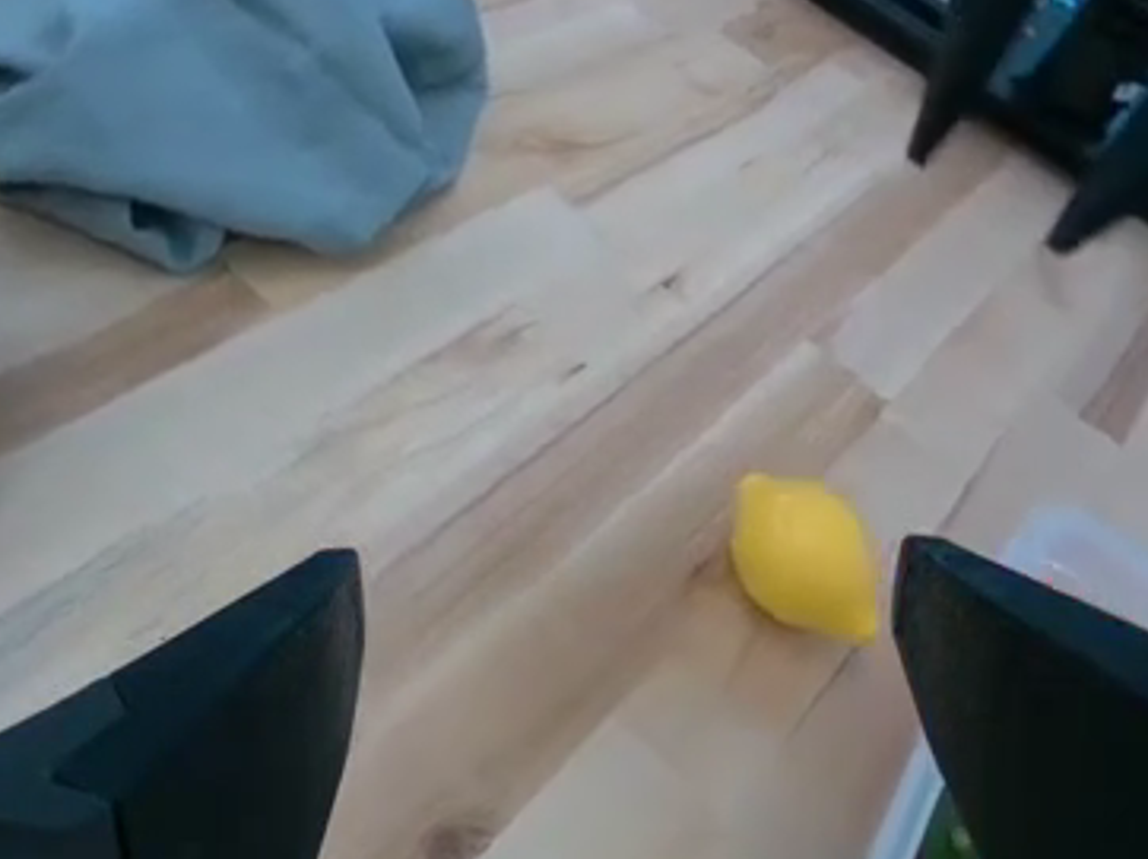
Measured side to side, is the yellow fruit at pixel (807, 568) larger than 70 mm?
No
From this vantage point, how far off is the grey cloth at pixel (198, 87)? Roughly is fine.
352 mm
